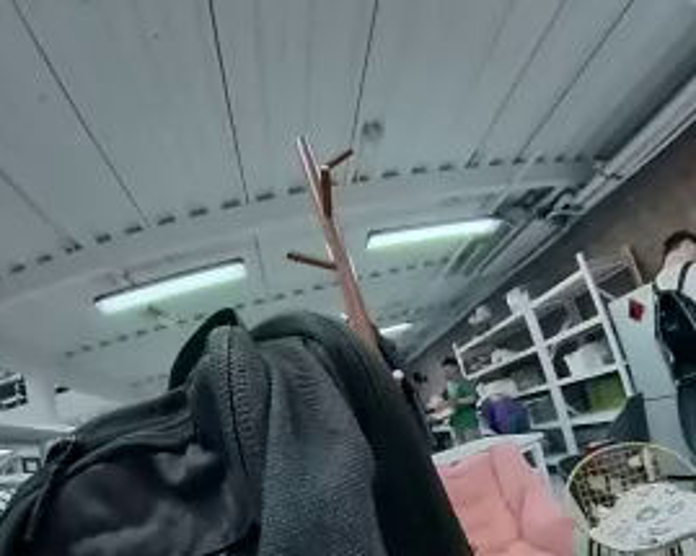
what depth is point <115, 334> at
418.3 centimeters.

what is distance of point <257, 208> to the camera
298.7 centimeters.

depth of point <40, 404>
356.7 centimeters.

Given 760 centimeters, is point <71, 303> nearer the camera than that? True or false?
True.

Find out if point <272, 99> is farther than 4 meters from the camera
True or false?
False.

